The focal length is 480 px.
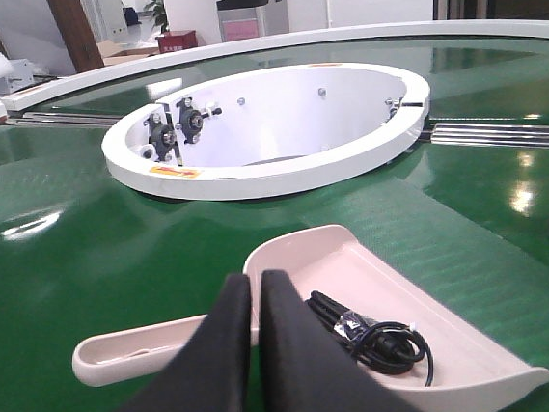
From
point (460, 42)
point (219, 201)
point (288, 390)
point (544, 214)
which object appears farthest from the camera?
point (460, 42)

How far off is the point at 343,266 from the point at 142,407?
1.371 ft

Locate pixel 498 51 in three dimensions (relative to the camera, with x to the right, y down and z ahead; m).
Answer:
(0.546, -0.378, 1.177)

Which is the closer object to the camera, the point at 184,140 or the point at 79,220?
the point at 79,220

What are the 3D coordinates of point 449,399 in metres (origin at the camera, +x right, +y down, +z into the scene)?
(0.104, 0.115, 0.295)

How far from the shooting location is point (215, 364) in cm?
8.1

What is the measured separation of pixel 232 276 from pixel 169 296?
375 mm

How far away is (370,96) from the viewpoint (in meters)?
1.026

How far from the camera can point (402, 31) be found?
149.7cm

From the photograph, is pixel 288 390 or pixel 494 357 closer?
pixel 288 390

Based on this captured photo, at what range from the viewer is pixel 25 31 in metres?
1.840

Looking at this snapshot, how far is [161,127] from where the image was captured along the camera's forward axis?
0.951 m

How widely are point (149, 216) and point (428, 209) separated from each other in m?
0.352

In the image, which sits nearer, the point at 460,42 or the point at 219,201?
the point at 219,201

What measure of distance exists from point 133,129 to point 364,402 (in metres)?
0.877

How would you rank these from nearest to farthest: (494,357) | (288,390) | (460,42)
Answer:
(288,390), (494,357), (460,42)

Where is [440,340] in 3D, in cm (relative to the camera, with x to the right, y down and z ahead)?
(13.0, 10.5, 38.7)

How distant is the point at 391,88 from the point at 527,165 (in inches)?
15.11

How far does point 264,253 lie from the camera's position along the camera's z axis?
442 millimetres

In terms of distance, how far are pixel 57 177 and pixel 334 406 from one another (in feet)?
2.688

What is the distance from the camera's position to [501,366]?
1.175 feet

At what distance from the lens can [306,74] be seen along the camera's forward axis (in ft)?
3.697

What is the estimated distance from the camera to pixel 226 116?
113.0cm
